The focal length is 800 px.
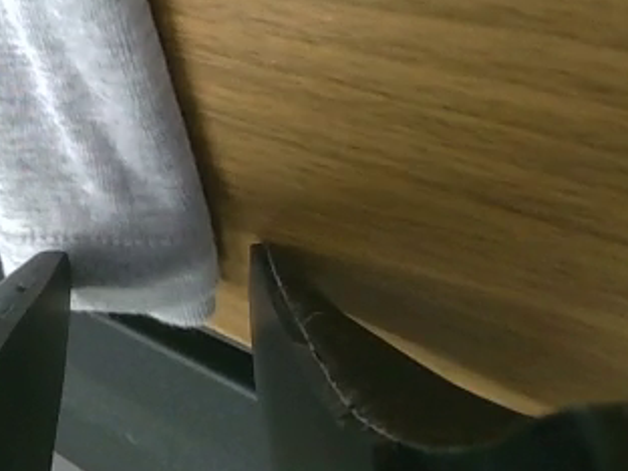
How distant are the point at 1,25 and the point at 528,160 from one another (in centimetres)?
8.8

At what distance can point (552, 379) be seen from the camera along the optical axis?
0.423 feet

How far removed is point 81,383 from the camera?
245 mm

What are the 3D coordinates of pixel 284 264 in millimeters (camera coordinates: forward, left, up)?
(138, 5, -5)

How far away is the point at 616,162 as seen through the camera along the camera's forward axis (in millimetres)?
96

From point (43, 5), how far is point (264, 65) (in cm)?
3.6

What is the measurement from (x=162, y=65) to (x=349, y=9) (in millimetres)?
36

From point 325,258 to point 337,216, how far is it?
12mm

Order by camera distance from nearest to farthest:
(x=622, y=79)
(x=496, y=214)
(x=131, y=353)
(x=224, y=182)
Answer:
1. (x=622, y=79)
2. (x=496, y=214)
3. (x=224, y=182)
4. (x=131, y=353)

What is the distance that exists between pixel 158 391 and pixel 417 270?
11.0 cm

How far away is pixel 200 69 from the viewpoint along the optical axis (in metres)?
0.12

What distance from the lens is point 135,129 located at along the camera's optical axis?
0.13 meters

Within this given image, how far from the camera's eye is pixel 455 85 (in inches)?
3.93

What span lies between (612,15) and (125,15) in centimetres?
6.6

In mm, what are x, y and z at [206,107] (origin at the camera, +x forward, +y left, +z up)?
(127, 17, 21)

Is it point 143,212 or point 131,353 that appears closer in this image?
point 143,212

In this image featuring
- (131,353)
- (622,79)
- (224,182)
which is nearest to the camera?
(622,79)

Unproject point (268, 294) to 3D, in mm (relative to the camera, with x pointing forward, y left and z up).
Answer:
(120, 7, -9)

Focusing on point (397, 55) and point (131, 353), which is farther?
point (131, 353)

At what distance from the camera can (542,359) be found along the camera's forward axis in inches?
5.00

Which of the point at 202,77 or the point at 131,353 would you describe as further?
the point at 131,353

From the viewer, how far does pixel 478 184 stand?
0.11 m

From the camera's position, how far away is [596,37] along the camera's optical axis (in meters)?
0.09
